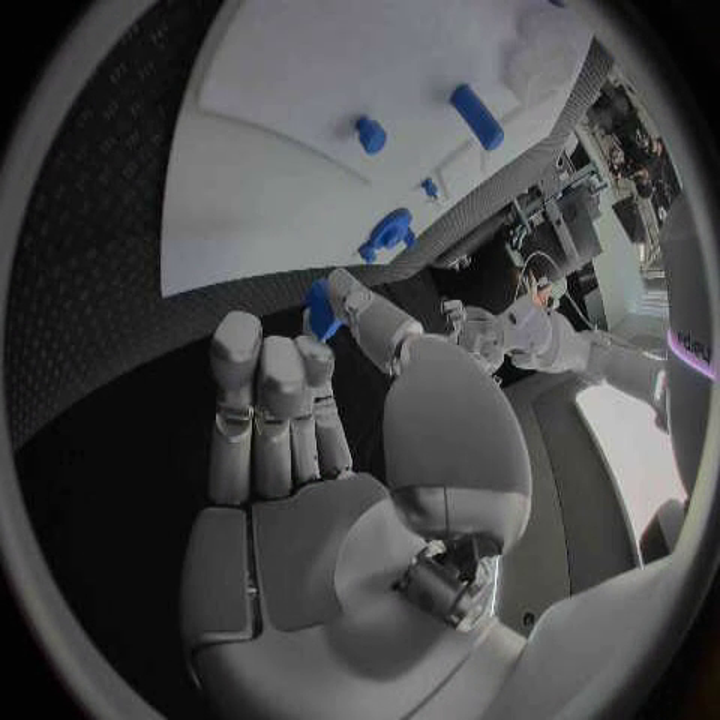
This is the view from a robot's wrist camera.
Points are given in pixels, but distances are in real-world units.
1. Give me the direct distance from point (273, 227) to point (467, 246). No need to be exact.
approximately 154 cm
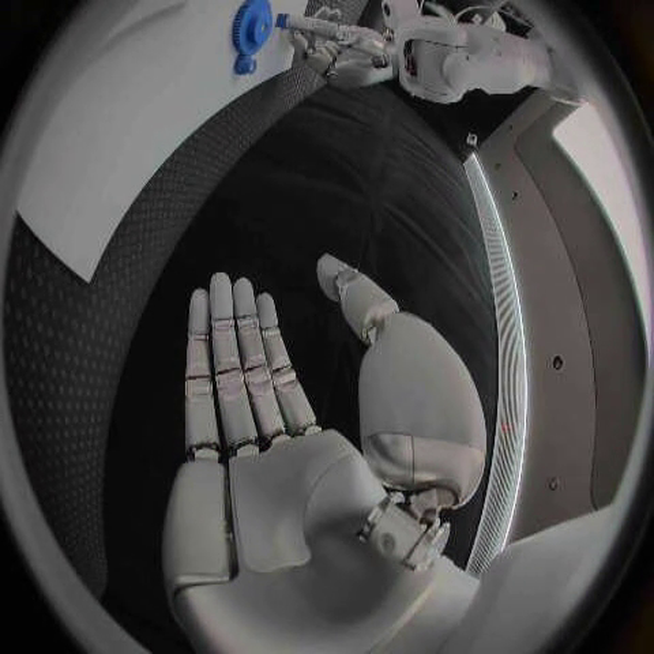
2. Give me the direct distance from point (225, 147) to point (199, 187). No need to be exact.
approximately 6 cm
